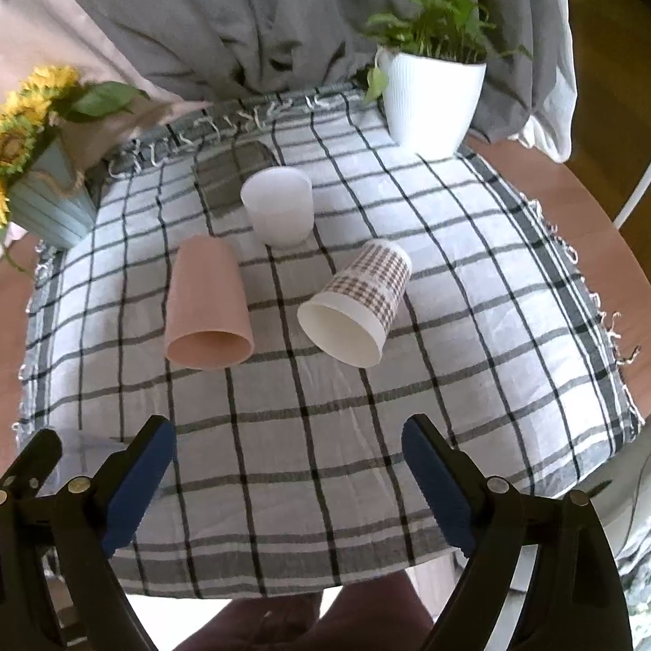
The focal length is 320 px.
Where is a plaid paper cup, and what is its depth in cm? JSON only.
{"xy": [359, 303], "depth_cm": 21.8}
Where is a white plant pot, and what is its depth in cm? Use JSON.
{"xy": [431, 99], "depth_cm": 27.7}
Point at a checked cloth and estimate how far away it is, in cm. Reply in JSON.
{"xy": [465, 337], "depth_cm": 25.9}
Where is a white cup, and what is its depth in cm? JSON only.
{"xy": [277, 206], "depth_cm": 27.8}
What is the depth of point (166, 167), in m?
0.441
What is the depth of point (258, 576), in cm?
20.5
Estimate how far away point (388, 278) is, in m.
0.237
